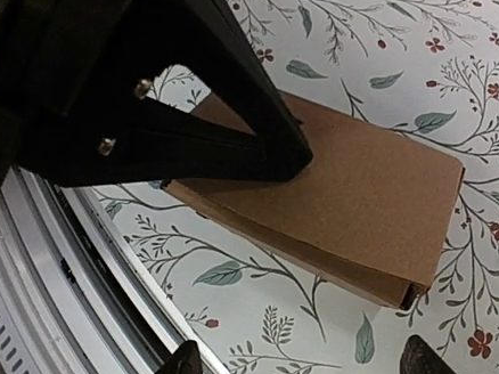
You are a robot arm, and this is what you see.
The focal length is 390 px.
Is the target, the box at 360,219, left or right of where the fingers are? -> Right.
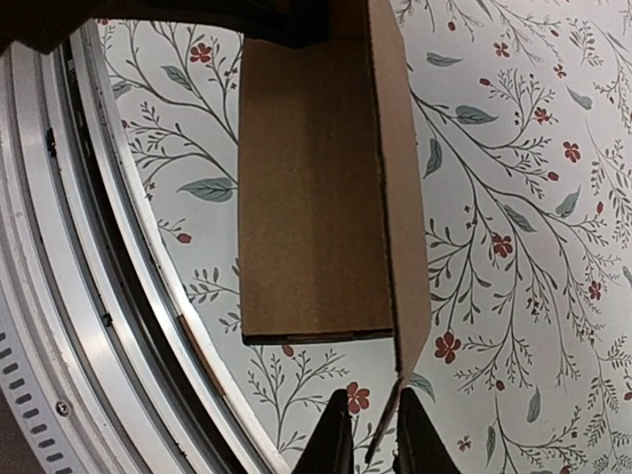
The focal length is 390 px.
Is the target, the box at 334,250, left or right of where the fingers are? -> Left.
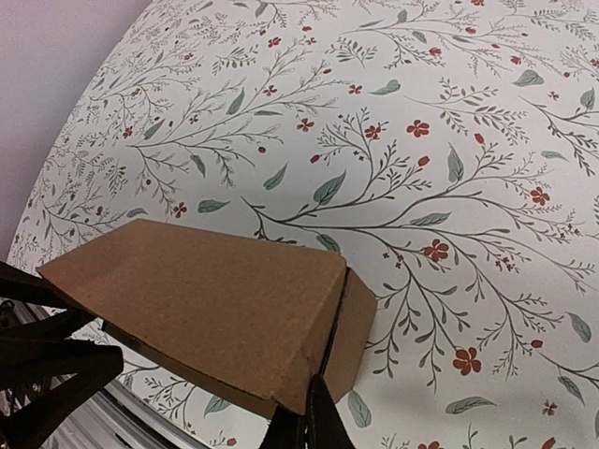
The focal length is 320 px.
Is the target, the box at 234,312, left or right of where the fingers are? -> Left.
